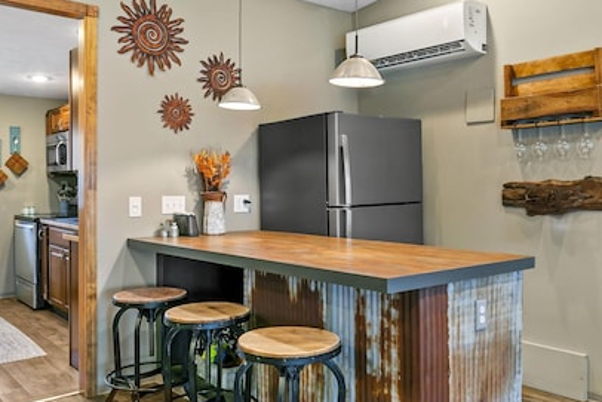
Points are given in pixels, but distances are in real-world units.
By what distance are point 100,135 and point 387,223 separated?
187cm

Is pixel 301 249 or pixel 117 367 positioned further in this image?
pixel 117 367

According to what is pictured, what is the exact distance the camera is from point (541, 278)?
3281 mm

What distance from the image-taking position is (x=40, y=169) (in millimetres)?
6718

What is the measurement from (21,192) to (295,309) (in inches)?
208

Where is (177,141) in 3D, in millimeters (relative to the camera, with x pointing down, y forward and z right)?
(-382, 3550, -792)

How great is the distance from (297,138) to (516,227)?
149cm

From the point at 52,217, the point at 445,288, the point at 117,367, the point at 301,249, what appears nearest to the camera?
the point at 445,288

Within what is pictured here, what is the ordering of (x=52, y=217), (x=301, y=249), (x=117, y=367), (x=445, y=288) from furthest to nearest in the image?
1. (x=52, y=217)
2. (x=117, y=367)
3. (x=301, y=249)
4. (x=445, y=288)

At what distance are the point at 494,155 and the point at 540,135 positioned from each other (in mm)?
337

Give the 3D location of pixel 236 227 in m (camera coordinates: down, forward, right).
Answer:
(0.18, 3.88, -0.45)

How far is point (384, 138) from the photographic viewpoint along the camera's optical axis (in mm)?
3654

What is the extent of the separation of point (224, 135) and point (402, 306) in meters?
2.17

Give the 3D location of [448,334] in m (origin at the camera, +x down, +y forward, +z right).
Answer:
(0.49, 2.03, 0.54)

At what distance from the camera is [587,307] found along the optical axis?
3076 millimetres

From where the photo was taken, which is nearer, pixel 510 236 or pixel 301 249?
pixel 301 249

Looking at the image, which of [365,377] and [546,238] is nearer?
[365,377]

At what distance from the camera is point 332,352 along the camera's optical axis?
199cm

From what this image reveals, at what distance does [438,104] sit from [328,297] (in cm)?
208

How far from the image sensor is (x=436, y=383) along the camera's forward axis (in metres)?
1.99

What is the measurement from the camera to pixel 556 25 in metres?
3.15

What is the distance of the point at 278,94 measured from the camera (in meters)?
4.08

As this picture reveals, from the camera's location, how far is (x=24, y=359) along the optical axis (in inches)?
158
